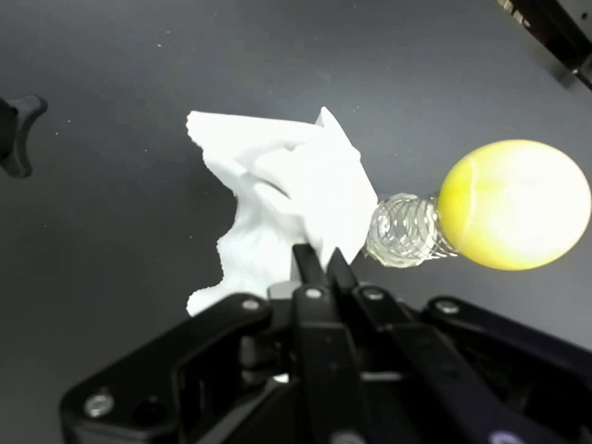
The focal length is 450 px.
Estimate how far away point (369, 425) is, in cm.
7.3
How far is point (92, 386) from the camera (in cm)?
9.0
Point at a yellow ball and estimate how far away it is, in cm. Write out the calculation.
Location: (515, 192)
Edges: (514, 140), (514, 269)
Size in pixels = 269 - 140 = 129 px
Actual size ~ 6.9 cm
Distance = focal length * actual size / size in pixels = 450 * 6.9 / 129 = 24.1 cm
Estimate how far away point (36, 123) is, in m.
0.367
